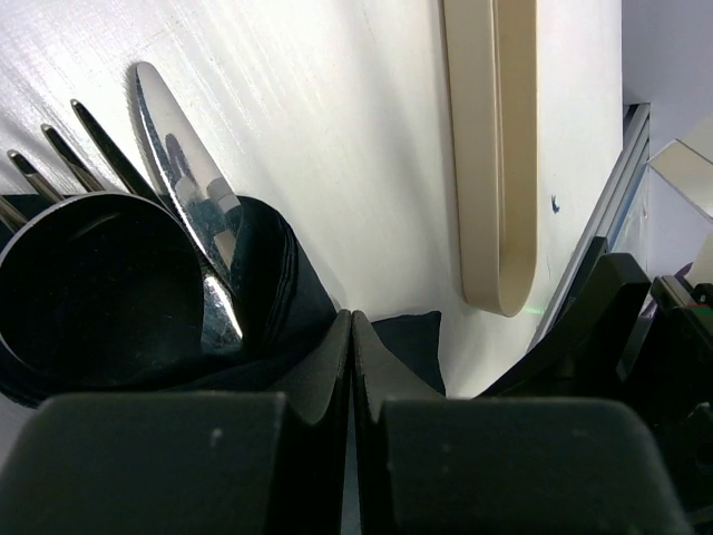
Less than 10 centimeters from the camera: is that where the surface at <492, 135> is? Nope.
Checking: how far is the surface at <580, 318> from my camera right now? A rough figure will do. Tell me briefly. The depth is 17 centimeters.
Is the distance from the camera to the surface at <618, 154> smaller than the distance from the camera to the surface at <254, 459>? Nope.
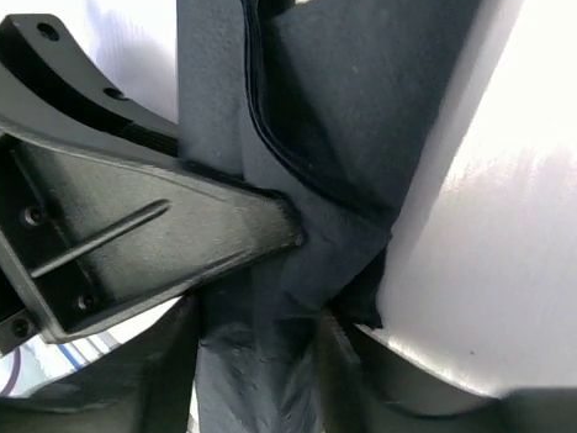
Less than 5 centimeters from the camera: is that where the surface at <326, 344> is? Nope.
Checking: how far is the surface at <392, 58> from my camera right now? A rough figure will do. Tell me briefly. The depth is 11 centimeters.
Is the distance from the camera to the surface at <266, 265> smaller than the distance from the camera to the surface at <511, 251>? Nope.
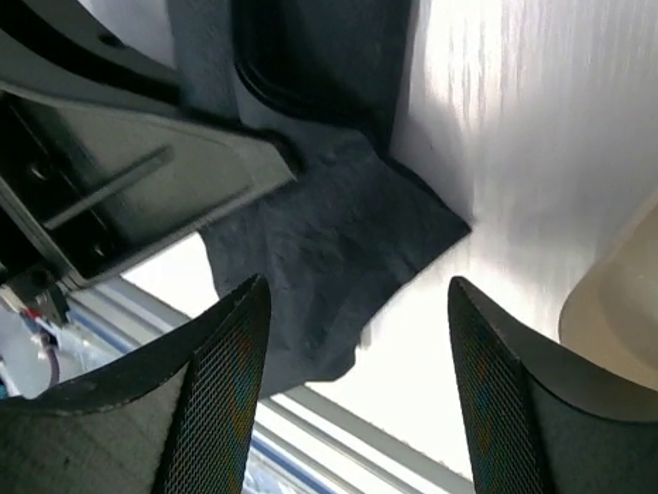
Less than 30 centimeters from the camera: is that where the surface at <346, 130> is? Yep.
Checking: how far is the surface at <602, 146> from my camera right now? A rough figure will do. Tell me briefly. The depth is 12 centimeters.
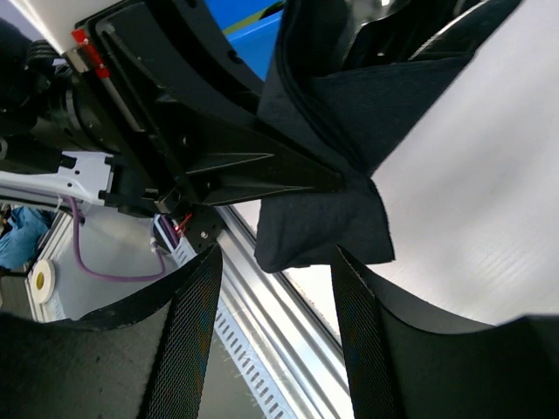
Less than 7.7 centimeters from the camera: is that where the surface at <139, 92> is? Nope.
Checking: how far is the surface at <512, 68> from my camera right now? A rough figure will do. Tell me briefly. The depth is 34 centimeters.
